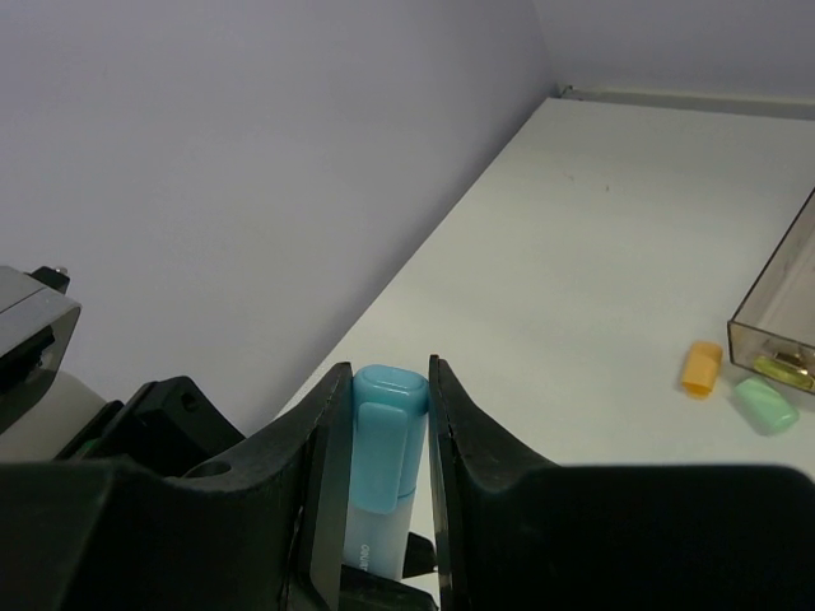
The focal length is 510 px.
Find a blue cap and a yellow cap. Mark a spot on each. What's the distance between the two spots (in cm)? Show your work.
Blue cap: pixel (389, 393), depth ≈ 14.0 cm
Yellow cap: pixel (703, 363), depth ≈ 39.9 cm
Gap in the image plane ≈ 24.2 cm
Depth gap = 39.9 − 14.0 = 25.9 cm
Total distance = √(gap in the image plane² + depth gap²) = √(24.2² + 25.9²) = 35.4 cm
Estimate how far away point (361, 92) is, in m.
0.56
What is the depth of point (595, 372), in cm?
45.7
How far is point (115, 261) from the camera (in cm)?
47.4
